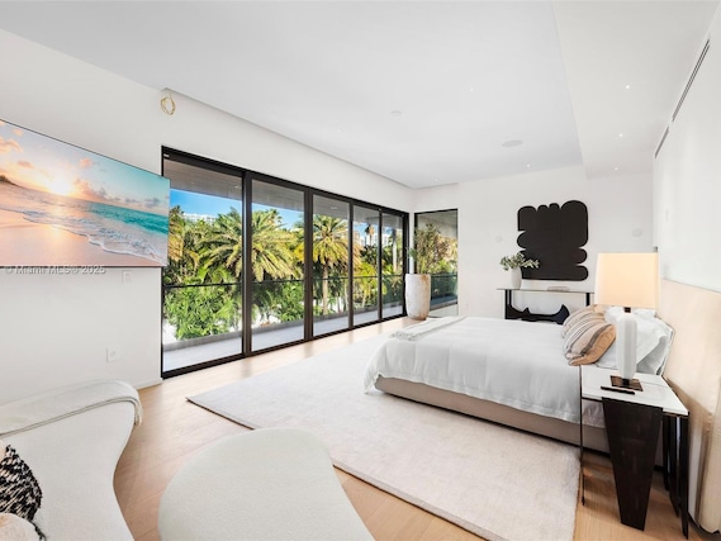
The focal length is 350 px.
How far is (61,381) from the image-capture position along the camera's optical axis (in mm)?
2726

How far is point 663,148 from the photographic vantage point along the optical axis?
391 cm

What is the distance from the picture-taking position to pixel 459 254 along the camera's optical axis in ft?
23.6

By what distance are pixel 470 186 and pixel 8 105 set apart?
21.9ft

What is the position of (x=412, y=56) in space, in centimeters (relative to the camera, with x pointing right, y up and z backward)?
(41, 171, -279)

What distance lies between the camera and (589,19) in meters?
2.08

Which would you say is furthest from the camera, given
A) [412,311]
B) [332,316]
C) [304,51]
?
[412,311]

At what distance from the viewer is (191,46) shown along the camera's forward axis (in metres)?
2.67

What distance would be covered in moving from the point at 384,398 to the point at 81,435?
2.12m

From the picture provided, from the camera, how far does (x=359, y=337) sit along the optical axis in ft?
18.1

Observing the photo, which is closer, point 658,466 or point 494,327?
point 658,466

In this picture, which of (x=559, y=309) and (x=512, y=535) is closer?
(x=512, y=535)

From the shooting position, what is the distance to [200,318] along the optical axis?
3970 mm

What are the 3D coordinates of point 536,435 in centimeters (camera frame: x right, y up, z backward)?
(121, -113, -244)

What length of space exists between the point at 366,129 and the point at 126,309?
3330mm

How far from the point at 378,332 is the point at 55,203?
4.55 meters

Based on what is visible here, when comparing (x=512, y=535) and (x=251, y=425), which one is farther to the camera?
(x=251, y=425)

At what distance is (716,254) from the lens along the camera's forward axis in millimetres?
2076

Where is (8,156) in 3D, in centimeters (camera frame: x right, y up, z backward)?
(-232, 75, -220)

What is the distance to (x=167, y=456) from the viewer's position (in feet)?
6.95

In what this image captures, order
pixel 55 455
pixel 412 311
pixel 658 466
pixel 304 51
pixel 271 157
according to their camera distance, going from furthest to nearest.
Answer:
1. pixel 412 311
2. pixel 271 157
3. pixel 304 51
4. pixel 658 466
5. pixel 55 455

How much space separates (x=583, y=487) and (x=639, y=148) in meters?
4.26

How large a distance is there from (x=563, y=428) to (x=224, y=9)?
3.55 m
